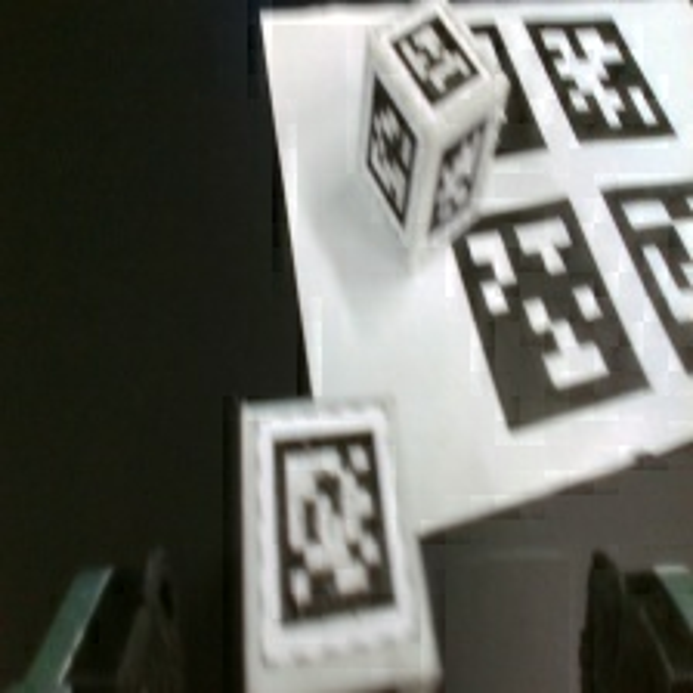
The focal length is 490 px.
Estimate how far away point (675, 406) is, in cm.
14.4
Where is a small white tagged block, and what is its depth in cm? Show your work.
Location: (335, 598)
Edges: (246, 549), (416, 546)
Apparent span = √((416 − 246)² + (549 − 546)²) = 170 px
Physical span ≈ 2.9 cm
Depth = focal length × physical span / apparent span = 490 × 2.9 / 170 = 8.4 cm
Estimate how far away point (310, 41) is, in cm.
19.1
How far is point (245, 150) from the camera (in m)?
0.164
